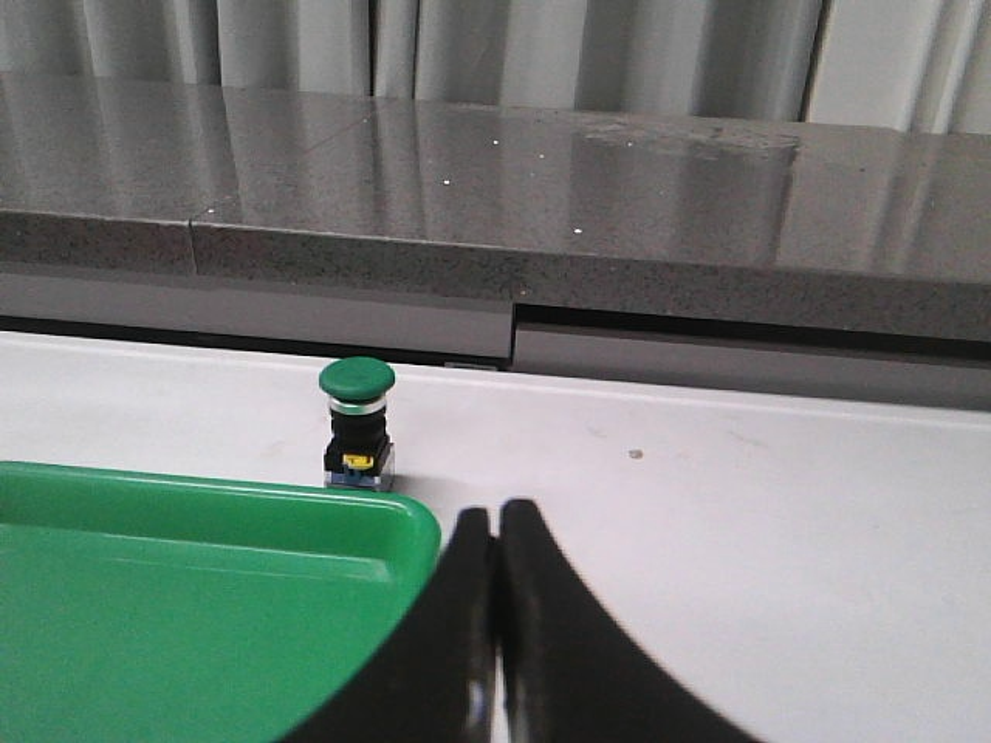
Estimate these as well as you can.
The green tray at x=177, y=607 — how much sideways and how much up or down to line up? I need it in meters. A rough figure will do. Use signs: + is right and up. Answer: [-0.14, -0.15]
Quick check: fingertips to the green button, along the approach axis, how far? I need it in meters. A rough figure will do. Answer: 0.25
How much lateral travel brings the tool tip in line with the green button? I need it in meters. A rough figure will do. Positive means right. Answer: -0.07
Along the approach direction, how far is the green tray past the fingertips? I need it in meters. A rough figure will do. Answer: 0.18
